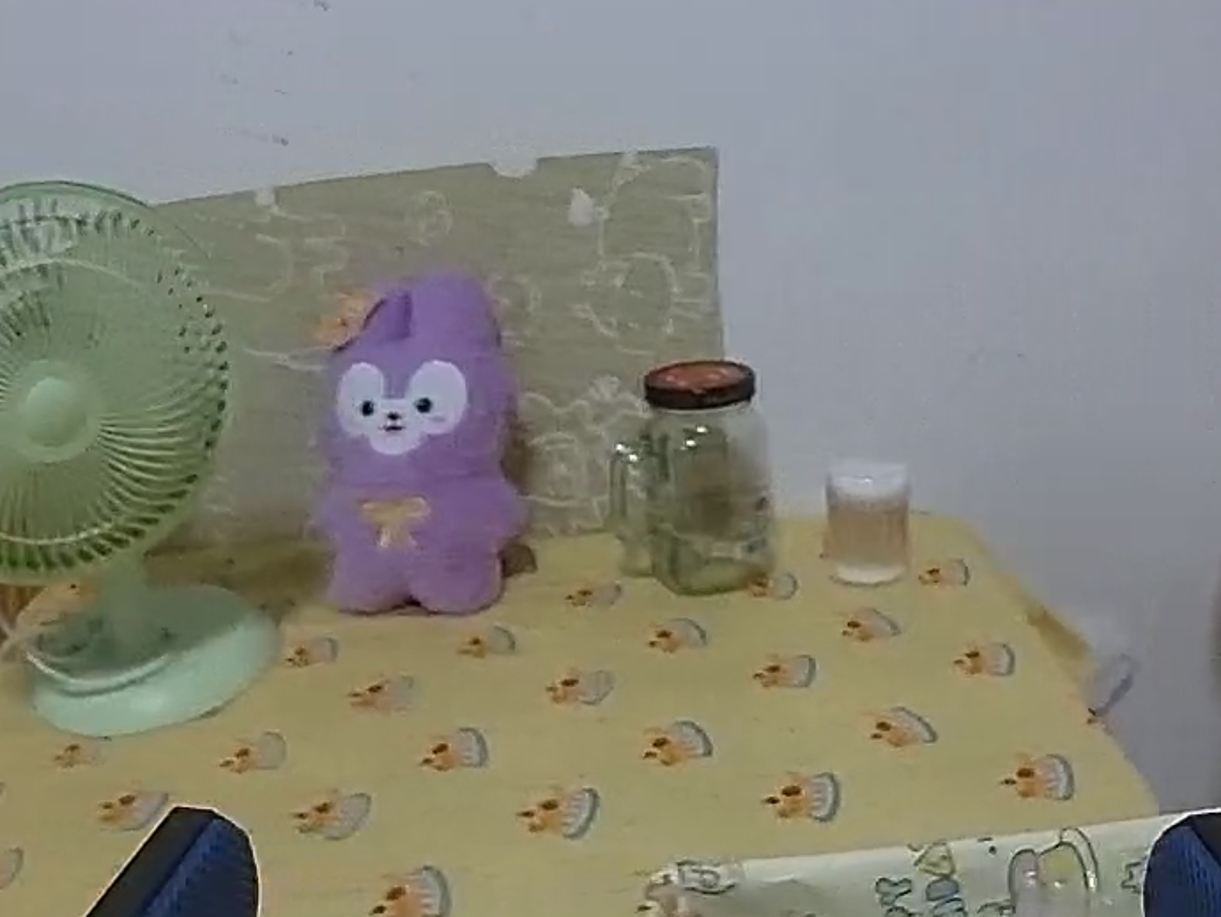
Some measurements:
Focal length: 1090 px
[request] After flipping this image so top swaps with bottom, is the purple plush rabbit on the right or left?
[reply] left
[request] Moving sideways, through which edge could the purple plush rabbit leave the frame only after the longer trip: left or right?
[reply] right
